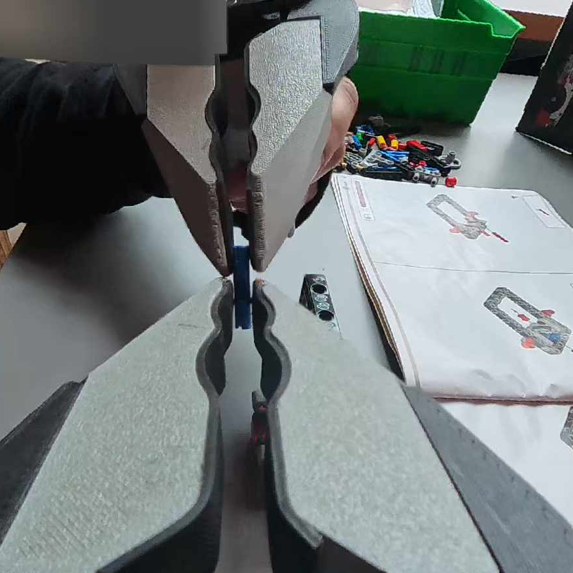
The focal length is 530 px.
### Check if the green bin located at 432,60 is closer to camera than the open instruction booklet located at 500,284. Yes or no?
No.

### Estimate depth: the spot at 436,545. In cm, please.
Maybe 6.7 cm.

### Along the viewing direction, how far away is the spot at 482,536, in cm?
6.9 cm or so.

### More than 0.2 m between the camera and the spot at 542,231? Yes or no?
Yes.

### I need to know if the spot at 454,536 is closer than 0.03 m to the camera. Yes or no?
No.

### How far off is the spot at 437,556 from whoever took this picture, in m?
I'd estimate 0.066 m.

